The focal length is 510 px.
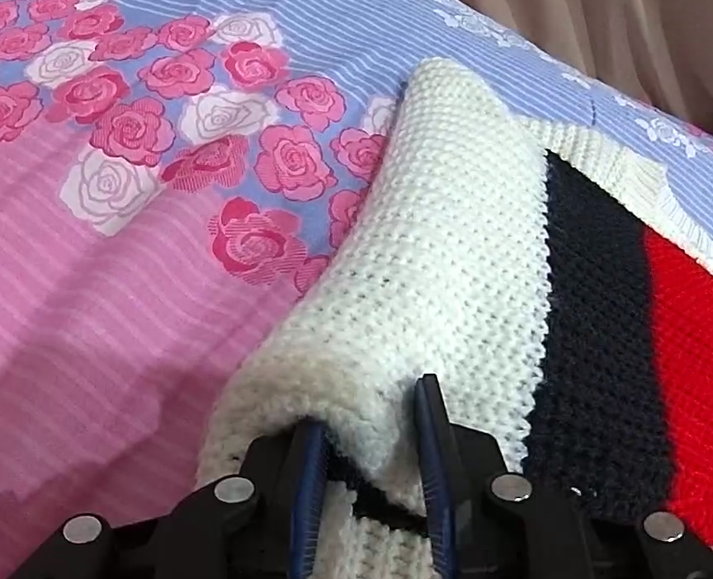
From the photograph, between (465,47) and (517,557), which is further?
(465,47)

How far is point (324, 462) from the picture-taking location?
0.320 feet

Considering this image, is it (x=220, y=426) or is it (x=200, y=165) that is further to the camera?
(x=200, y=165)

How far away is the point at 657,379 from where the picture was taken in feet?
0.46

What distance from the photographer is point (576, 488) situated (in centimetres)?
11.4

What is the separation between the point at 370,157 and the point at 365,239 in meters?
0.07

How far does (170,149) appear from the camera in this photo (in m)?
0.16

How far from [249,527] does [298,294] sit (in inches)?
3.39

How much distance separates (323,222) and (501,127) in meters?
0.08

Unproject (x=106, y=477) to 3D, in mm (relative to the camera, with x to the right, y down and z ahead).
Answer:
(-59, 45, 102)

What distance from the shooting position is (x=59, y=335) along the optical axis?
0.12 metres

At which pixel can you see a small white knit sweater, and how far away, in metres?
(455, 255), 0.139 metres

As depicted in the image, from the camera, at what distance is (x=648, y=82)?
1.303 ft

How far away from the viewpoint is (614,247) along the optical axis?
172mm

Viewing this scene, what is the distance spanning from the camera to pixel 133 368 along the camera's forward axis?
0.12 metres

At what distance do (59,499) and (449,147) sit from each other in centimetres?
15.9

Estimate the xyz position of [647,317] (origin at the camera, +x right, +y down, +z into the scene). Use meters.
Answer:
(0.101, 0.011, 0.155)

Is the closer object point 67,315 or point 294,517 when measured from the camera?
point 294,517
